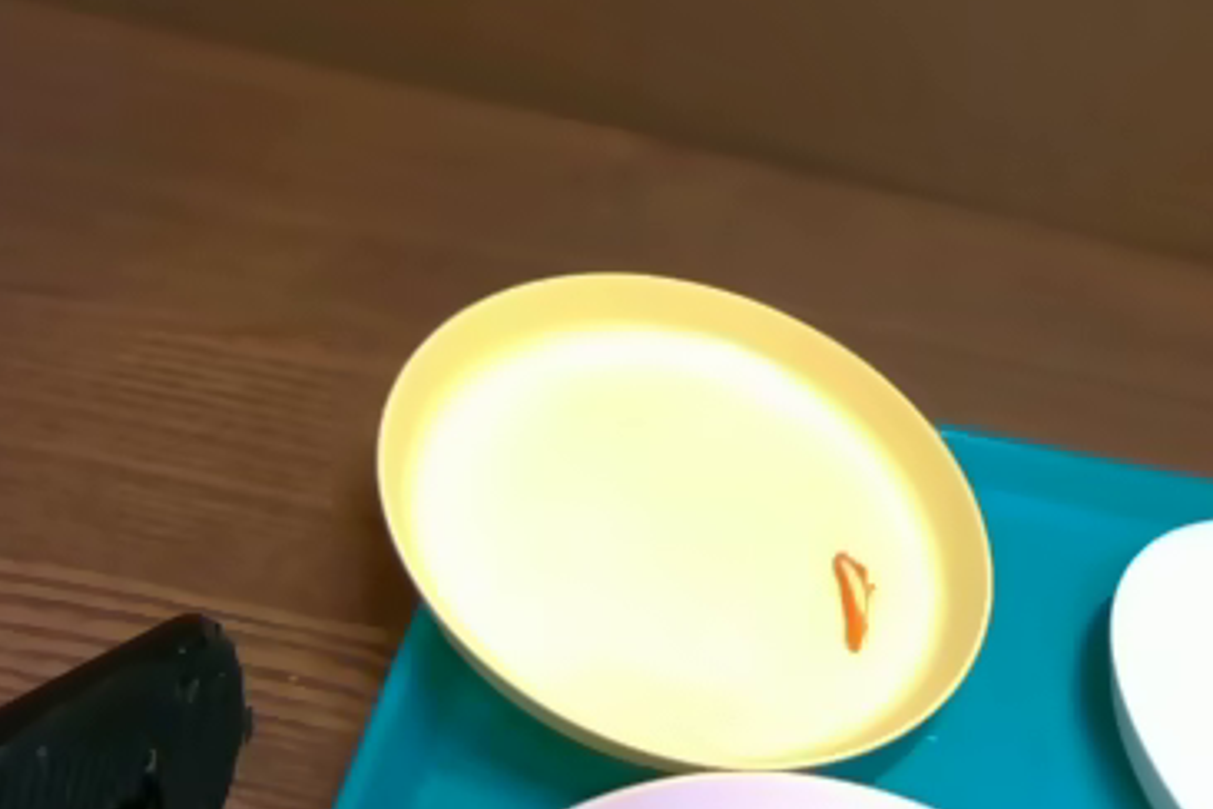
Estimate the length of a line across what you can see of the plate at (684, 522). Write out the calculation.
Actual span ≈ 17.7 cm
Edge pixels: (389, 522), (979, 522)
Span in pixels = 979 - 389 = 590 px
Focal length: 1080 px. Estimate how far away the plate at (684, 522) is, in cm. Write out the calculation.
Distance = focal length * actual span / span in pixels = 1080 * 17.7 / 590 = 32.4 cm
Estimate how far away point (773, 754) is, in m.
0.274
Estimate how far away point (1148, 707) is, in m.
0.312
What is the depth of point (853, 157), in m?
0.619
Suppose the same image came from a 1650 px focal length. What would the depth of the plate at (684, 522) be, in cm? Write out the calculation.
Distance = focal length * actual span / span in pixels = 1650 * 17.7 / 590 = 49.5 cm
